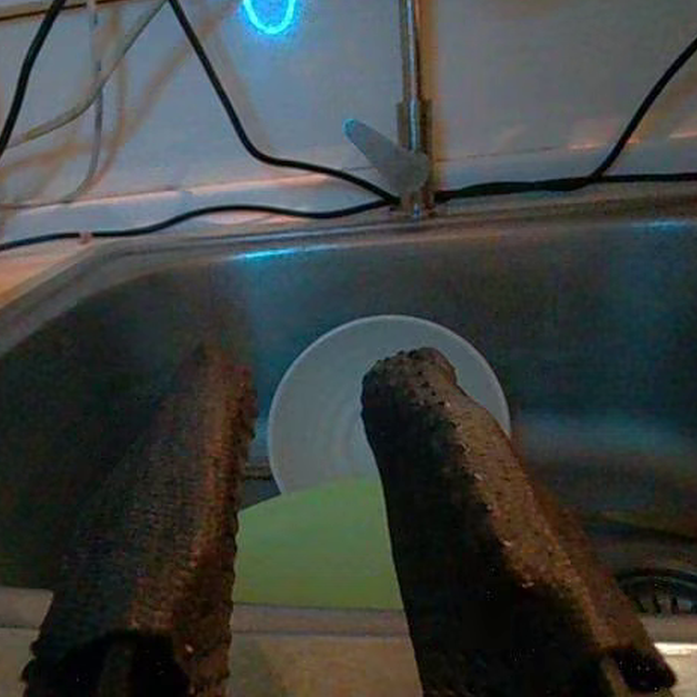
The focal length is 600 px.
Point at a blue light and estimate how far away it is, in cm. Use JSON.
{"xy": [271, 3], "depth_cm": 48.7}
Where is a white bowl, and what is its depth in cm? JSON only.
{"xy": [318, 444], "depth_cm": 45.3}
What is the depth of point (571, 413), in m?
0.46
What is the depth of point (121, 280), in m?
0.45
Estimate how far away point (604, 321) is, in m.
0.44
